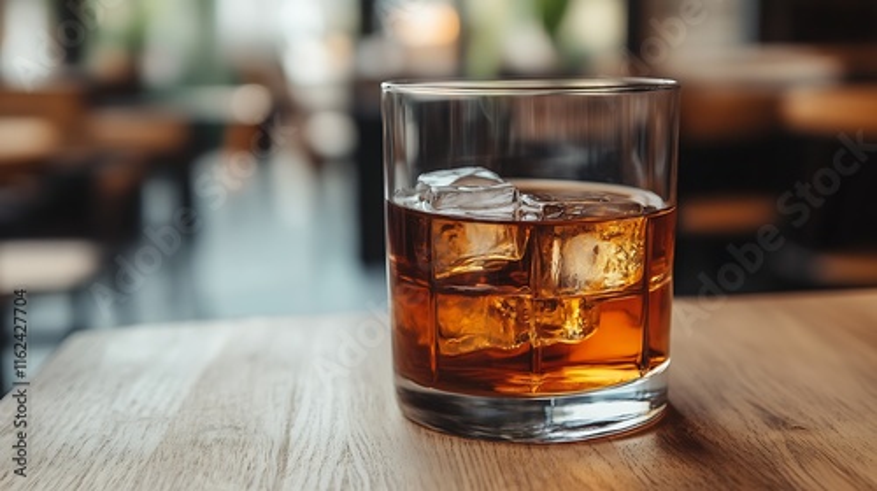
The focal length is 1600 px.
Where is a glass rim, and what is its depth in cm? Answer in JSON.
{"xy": [532, 85], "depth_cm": 44.7}
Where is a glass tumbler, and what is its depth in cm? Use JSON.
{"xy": [530, 255], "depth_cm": 42.4}
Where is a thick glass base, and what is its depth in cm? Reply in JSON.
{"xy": [537, 411], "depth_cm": 42.4}
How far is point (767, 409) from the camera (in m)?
0.453
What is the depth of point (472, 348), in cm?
42.9
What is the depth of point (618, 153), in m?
0.446
